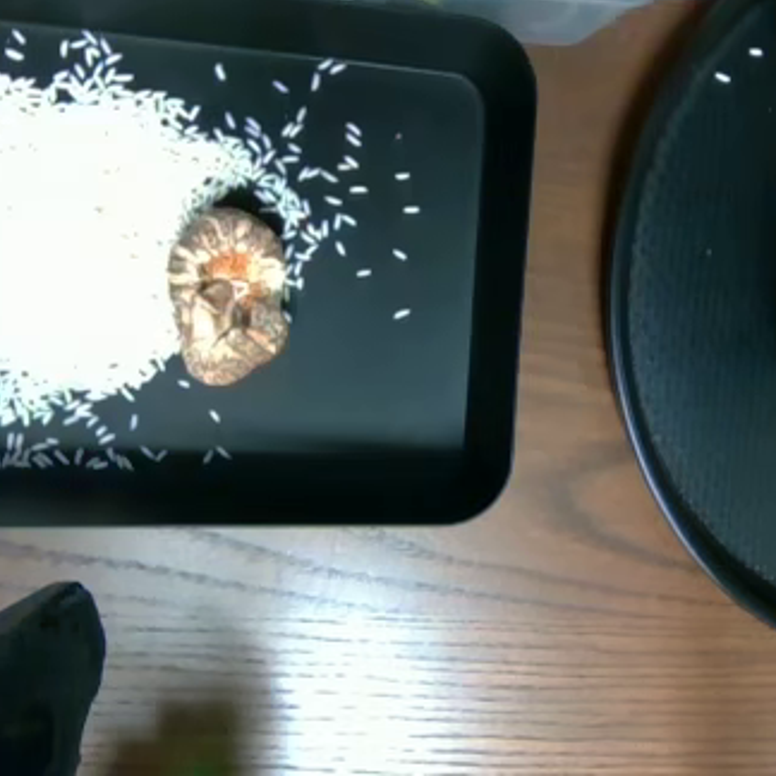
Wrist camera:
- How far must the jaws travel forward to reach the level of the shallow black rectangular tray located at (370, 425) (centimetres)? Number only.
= 20.5
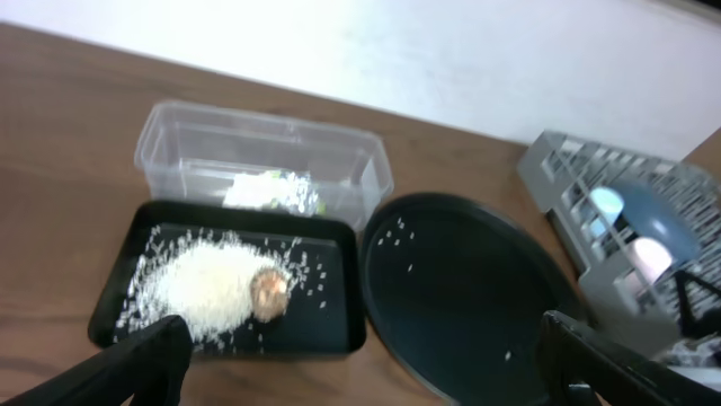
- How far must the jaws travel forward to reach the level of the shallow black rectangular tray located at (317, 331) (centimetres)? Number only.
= 25.1
